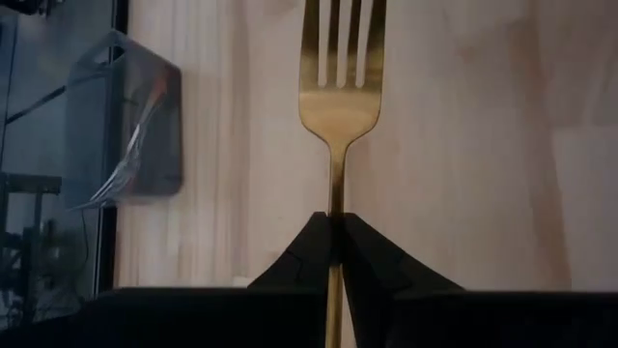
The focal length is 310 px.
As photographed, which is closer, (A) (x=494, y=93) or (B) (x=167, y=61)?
(A) (x=494, y=93)

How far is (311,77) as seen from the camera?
10.3cm

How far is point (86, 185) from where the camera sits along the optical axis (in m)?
0.421

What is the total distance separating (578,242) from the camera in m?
0.179

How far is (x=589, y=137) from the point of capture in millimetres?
181

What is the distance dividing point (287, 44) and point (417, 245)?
0.228m

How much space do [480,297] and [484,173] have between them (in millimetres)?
199

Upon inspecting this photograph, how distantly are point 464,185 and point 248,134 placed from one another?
21.4 centimetres

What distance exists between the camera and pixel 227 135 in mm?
350

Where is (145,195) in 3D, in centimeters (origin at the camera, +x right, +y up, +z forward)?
(-18.7, -2.1, 35.1)

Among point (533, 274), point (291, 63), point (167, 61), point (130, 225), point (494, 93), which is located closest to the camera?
point (533, 274)

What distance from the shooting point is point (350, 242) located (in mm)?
87

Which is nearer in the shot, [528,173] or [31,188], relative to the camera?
[528,173]

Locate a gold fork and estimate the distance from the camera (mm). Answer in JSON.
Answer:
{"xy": [340, 88], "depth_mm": 102}

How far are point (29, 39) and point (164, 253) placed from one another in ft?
14.532

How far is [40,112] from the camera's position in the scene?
2915 mm

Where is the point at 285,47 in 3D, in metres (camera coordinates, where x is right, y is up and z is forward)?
(-0.026, 0.131, 0.317)

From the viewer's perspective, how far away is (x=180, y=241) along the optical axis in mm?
375
